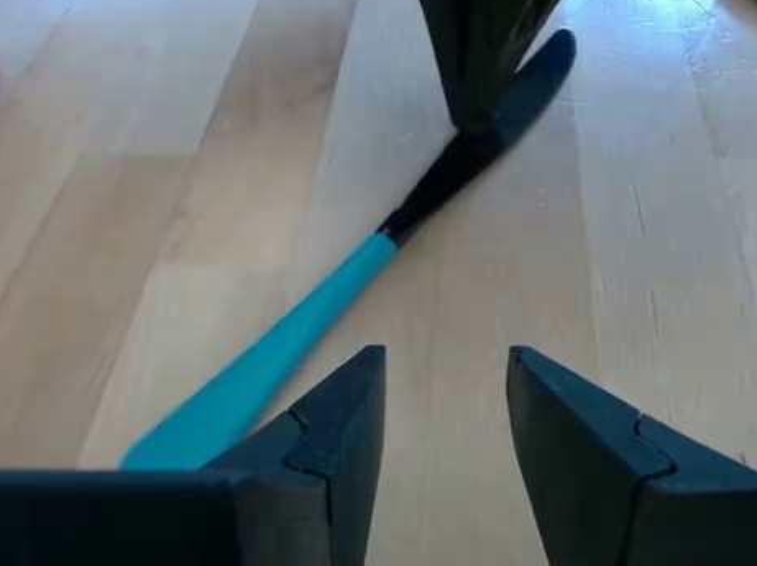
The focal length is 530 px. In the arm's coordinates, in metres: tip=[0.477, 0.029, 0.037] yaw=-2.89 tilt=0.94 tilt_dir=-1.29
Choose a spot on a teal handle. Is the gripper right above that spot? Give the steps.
Teal handle: at (202, 429)
Going straight down, the gripper lands at: (441, 430)
Offset right in the picture ~ -0.063 m
Offset up in the picture ~ 0.000 m
Picture right, in the arm's axes = (cos(yaw), sin(yaw)) = (cos(-2.89), sin(-2.89)) = (-0.969, -0.249)
Picture up, in the arm's axes = (-sin(yaw), cos(yaw)) = (0.249, -0.969)
Move = offset right * picture right + offset up * picture up = -0.063 * (-0.969, -0.249) + 0.000 * (0.249, -0.969) = (0.061, 0.016) m
New position = tip + move = (0.477, 0.029) + (0.061, 0.016) = (0.538, 0.045) m
Distance to move = sqrt(0.061**2 + 0.016**2) = 0.063 m
Lined up (within 0.02 m)? 0.063 >= 0.02, so no
